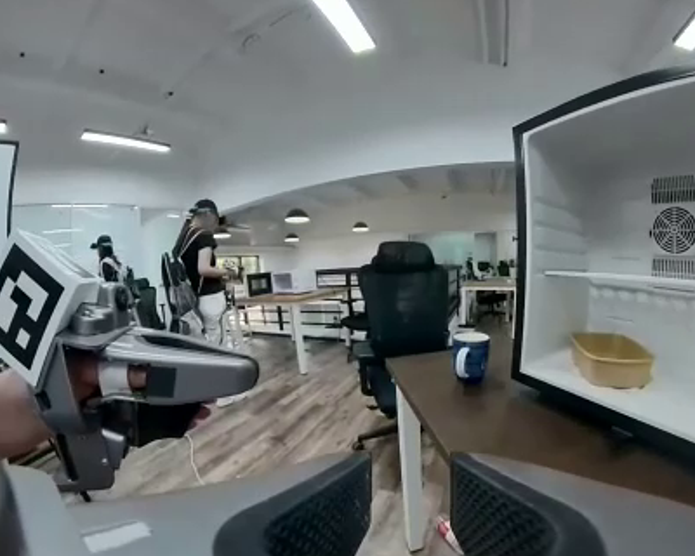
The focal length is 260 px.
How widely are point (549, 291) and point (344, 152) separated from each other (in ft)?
10.13

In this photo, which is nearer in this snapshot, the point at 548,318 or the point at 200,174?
the point at 548,318

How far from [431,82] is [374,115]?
0.74m

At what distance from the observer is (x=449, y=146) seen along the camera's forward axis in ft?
8.64

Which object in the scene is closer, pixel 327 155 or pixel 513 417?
pixel 513 417

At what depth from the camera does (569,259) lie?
38.6cm

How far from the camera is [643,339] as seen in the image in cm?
28.2

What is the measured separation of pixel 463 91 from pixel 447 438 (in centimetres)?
337.9

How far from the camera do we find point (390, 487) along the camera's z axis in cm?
100.2

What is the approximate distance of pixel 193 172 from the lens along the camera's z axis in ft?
13.15

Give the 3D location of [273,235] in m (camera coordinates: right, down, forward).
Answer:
(-1.401, -0.810, 5.079)

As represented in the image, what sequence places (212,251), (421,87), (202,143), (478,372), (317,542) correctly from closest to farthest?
(317,542) < (478,372) < (212,251) < (421,87) < (202,143)

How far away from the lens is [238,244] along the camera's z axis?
5109 mm

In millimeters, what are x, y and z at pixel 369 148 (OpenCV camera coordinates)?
(205, -1492, 2932)

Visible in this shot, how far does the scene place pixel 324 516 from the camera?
0.07 meters

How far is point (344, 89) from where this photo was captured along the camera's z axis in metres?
2.87

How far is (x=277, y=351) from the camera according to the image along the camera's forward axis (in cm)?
346.7

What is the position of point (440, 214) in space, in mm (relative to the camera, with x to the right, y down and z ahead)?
(1679, -1217, 4650)

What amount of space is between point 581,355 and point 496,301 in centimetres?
429.8

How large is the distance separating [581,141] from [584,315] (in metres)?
0.35

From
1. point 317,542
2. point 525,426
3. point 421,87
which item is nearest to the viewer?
point 317,542

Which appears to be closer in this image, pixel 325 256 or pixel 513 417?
pixel 513 417

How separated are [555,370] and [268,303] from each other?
240.7 cm
